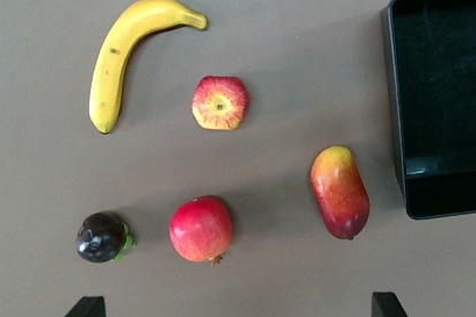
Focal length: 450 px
- would the apple @ (222, 96) be more than 10 cm across
Reply YES or NO.
- NO
- From the camera, how far is the banana?
- That's 51.4 cm.
- Camera distance of the apple @ (222, 96)?
- Close to 51.0 cm.
